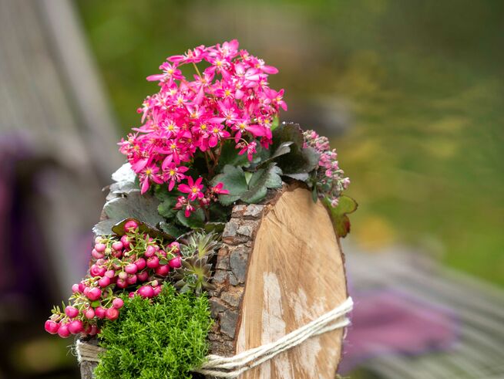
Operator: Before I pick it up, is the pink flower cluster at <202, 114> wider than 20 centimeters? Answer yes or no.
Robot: No.
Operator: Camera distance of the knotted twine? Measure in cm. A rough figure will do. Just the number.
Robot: 97
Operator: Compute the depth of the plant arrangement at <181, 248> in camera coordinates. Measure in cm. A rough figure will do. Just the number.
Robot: 99
